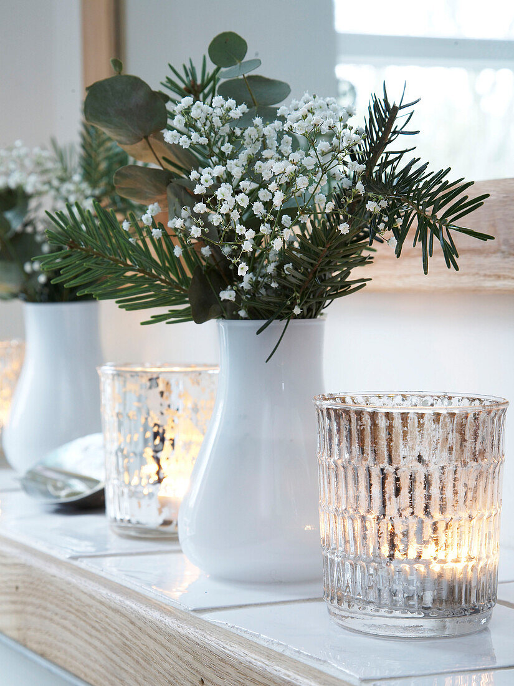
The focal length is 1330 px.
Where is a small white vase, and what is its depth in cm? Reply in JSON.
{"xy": [258, 459], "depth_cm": 57.3}
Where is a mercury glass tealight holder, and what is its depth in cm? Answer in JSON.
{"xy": [411, 509], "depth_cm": 49.6}
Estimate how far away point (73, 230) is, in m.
0.599
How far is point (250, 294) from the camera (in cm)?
57.4
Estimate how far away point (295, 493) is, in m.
0.572
